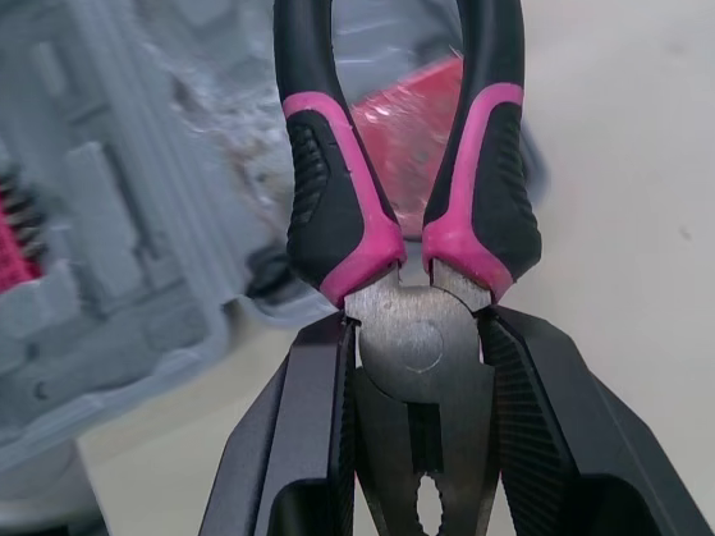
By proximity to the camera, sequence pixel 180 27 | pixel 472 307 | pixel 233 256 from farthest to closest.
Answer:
1. pixel 180 27
2. pixel 233 256
3. pixel 472 307

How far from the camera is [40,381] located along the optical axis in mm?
206

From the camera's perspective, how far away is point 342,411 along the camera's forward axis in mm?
66

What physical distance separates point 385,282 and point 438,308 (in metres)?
0.010

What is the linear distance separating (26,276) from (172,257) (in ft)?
0.194

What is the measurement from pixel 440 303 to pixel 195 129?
0.517ft

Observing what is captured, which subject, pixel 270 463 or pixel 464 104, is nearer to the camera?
pixel 270 463

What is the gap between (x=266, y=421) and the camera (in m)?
0.066

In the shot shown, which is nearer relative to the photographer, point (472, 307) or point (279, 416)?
point (279, 416)

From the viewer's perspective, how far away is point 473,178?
0.087 metres

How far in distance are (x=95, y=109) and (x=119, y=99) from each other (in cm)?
2.1

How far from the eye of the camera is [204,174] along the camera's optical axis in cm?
20.0

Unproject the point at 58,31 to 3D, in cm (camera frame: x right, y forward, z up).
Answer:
(-13.0, 22.1, 10.3)

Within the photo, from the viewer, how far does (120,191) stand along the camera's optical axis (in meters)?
0.201

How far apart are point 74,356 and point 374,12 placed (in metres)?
0.184

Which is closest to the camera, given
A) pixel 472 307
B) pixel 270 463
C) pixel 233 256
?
pixel 270 463

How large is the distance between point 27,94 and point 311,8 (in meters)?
0.183

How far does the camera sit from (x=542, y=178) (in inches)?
6.84

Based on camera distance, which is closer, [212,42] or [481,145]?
[481,145]

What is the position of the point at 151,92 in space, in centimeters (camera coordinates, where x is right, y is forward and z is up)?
(-8.2, 20.3, 7.0)

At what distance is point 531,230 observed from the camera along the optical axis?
0.088 meters

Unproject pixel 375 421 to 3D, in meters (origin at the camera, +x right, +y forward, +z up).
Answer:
(0.003, 0.082, -0.025)

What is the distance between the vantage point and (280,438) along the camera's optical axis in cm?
6.3
